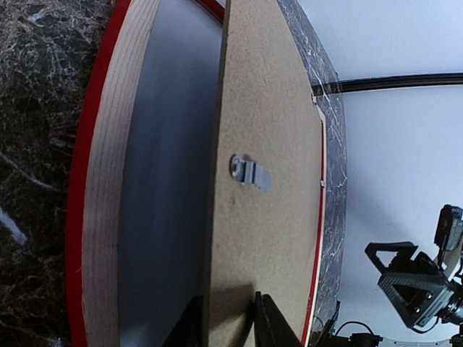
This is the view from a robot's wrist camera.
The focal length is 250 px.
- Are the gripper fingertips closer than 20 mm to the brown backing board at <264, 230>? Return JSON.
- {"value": false}
